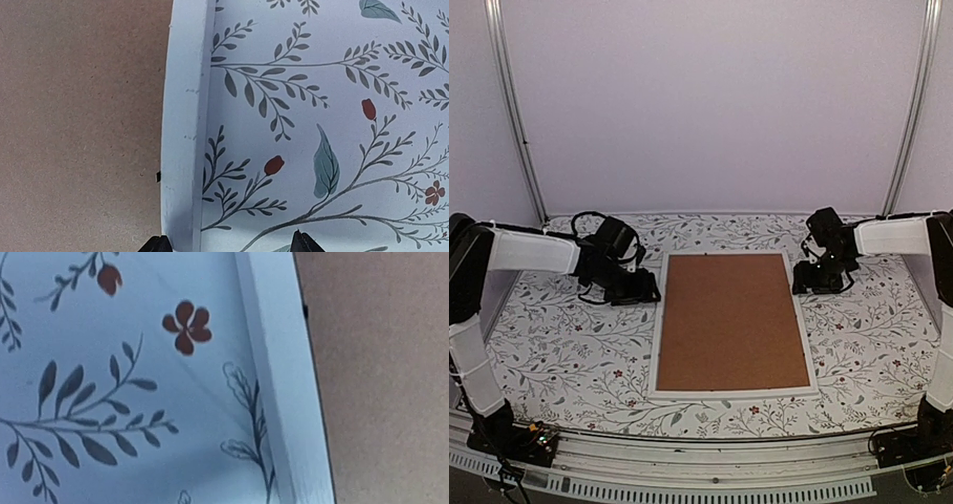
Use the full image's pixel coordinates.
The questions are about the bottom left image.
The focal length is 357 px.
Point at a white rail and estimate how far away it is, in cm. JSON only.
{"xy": [276, 369], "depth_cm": 12.4}
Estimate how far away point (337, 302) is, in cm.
12.6
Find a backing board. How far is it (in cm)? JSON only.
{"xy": [437, 339], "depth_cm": 14.2}
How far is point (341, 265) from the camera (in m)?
0.13
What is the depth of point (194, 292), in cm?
11.6
